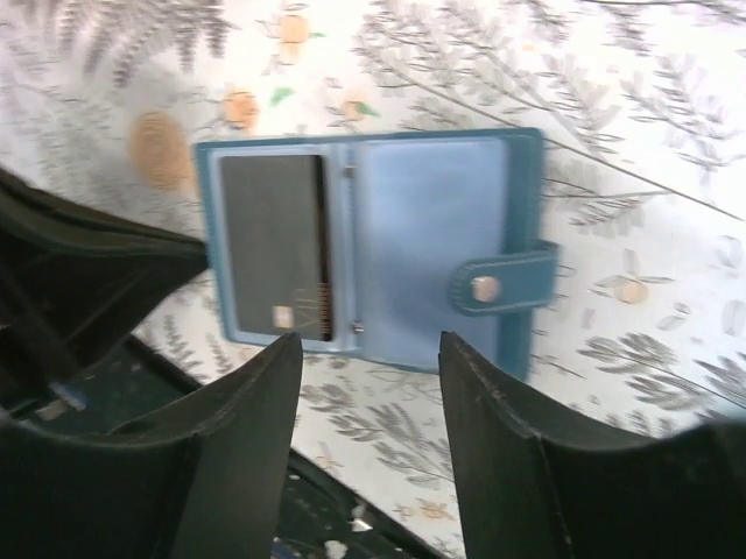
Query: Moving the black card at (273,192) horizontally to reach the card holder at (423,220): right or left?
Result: Right.
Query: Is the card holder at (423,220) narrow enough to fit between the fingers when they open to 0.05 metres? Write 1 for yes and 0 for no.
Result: 0
